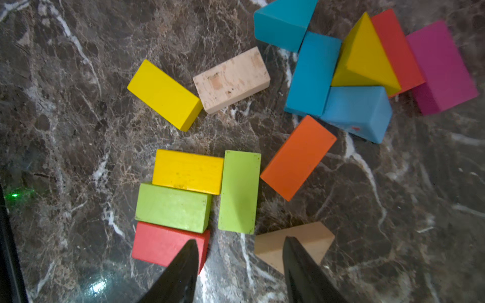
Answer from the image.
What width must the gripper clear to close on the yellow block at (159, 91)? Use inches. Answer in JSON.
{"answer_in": 1.1}
